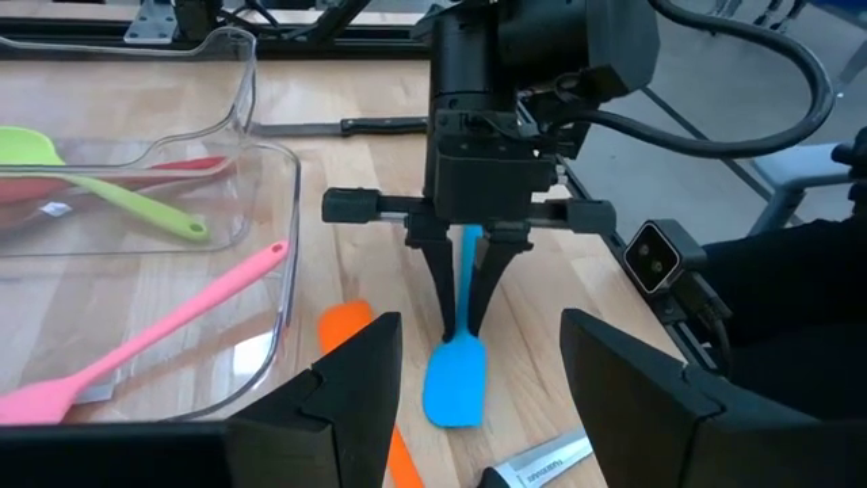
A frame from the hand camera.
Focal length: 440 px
<question>From the camera's spot, on which side of the orange spatula at (x=347, y=317) should I tell someone to look for the green utensil at (x=25, y=144), left or right? Return JSON.</question>
<answer>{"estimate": "left"}</answer>
<question>Judging sizes from this photo as if everything were the same distance away, would you underestimate or overestimate the size of the green utensil at (x=25, y=144) relative to the pink spatula at (x=37, y=404)? Return JSON.</question>
<answer>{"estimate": "underestimate"}</answer>
<question>Reading the picture upward from its lower edge, which comes last, the green utensil at (x=25, y=144) or the orange spatula at (x=347, y=317)? Return JSON.</question>
<answer>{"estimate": "the green utensil"}</answer>
<question>If the gripper closed right now aiming at the orange spatula at (x=347, y=317), on which side of the orange spatula at (x=347, y=317), from the camera's view, would the gripper close, left or right? Return JSON.</question>
<answer>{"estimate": "right"}</answer>
<question>Suppose the image is a map with north at the top. Is the orange spatula at (x=347, y=317) north of the pink spatula at (x=37, y=404)? Return JSON.</question>
<answer>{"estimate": "yes"}</answer>
